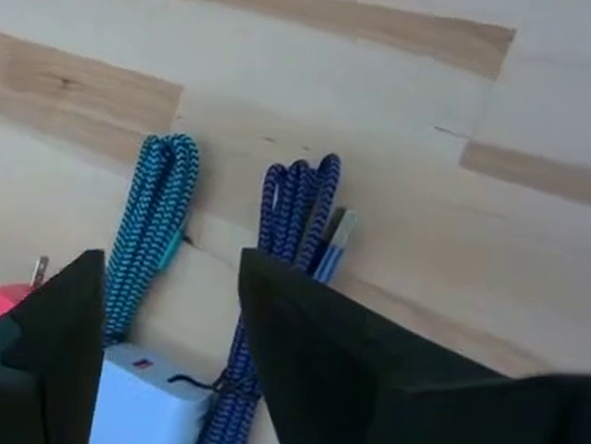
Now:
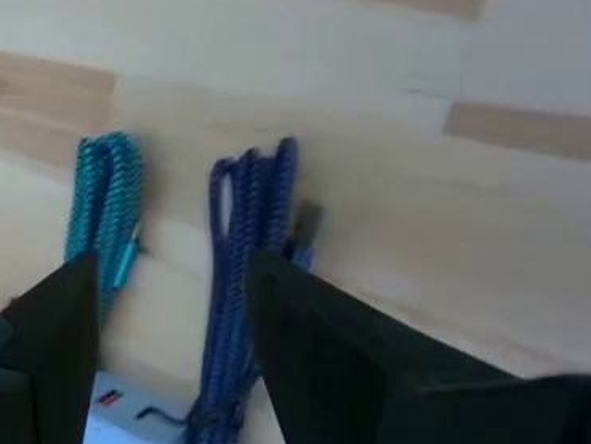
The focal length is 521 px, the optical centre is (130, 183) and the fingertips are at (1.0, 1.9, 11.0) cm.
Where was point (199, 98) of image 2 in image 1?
[255, 114]
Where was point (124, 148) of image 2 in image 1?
[186, 148]
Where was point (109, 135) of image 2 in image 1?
[174, 136]
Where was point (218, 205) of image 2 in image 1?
[269, 203]
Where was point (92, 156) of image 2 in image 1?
[157, 151]
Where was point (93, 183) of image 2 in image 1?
[155, 174]
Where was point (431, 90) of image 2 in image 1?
[452, 130]
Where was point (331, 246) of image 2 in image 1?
[357, 249]
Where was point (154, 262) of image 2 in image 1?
[195, 250]
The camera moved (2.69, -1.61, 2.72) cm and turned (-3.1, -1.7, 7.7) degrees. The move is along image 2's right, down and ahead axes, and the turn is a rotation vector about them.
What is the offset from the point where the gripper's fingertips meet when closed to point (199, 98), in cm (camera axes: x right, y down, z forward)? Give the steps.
In image 1: (255, 114)
Lens distortion: small
With the camera's turn undone = (255, 114) rotated by (3.1, 1.7, -7.7) degrees = (260, 67)
Parallax in x = 260 - 199 = 61 px
Pixels from centre = 260 - 130 = 130 px
Depth = (focal length * move right - pixels from centre * move ahead) / parallax = (521 * 2.69 - 130 * 2.72) / 61 = (1401.49 - 353.6) / 61 = 1047.89 / 61 = 17.2 cm
Right of the camera = (x - centre x) * depth / focal length = (199 - 130) * 17.2 / 521 = 2.3 cm
Down from the camera = (y - centre y) * depth / focal length = (98 - 183) * 17.2 / 521 = -2.8 cm
From the fingertips = (right, down, depth) - fingertips = (2.3, -2.8, 17.2) - (1.0, 1.9, 11.0) = (1.3, -4.7, 6.2) cm
Is that point where the fingertips would close? no
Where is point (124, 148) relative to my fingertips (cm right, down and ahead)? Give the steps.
In image 1: (186, 148)
Lens distortion: small
With the camera's turn undone = (186, 148) rotated by (3.1, 1.7, -7.7) degrees = (195, 111)
Parallax in x = 195 - 124 = 71 px
Pixels from centre = 195 - 130 = 65 px
Depth = (focal length * move right - pixels from centre * move ahead) / parallax = (521 * 2.69 - 65 * 2.72) / 71 = (1401.49 - 176.8) / 71 = 1224.69 / 71 = 17.2 cm
Right of the camera = (x - centre x) * depth / focal length = (124 - 130) * 17.2 / 521 = -0.2 cm
Down from the camera = (y - centre y) * depth / focal length = (148 - 183) * 17.2 / 521 = -1.2 cm
From the fingertips = (right, down, depth) - fingertips = (-0.2, -1.2, 17.2) - (1.0, 1.9, 11.0) = (-1.2, -3.1, 6.2) cm
Is that point where the fingertips would close? no
